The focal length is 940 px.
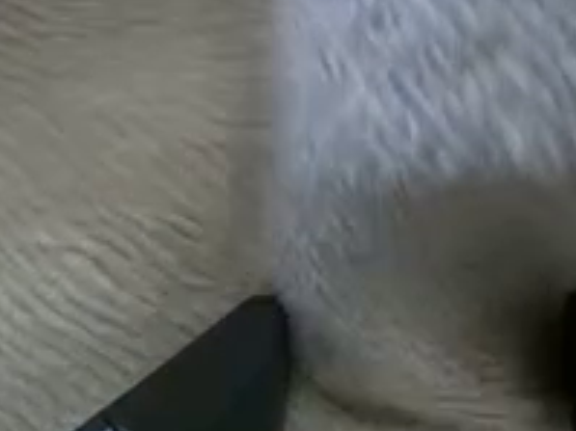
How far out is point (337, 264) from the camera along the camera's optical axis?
103 mm

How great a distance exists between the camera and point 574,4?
0.278 ft

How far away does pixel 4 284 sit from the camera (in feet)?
0.413

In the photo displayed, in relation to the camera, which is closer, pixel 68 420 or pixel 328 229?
pixel 328 229

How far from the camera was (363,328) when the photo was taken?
104mm

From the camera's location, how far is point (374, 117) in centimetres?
9.6

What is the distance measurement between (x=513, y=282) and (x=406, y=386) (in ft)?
0.056

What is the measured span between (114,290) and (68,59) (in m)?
0.029

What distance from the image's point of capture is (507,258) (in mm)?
97

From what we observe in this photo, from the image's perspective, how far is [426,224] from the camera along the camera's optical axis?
0.097m

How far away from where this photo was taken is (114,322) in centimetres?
12.1

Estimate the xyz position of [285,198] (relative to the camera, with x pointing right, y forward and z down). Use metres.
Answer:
(0.000, 0.105, -0.002)

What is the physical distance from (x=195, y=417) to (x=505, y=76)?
0.140ft

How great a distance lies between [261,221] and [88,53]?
0.030m

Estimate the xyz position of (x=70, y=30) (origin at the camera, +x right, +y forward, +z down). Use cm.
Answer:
(-2.5, 11.4, -2.2)

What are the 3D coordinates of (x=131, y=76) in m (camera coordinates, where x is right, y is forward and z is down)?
(-0.019, 0.115, -0.017)

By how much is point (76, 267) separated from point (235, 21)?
0.038 metres

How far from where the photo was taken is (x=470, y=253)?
97 mm

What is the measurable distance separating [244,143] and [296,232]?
0.040 feet
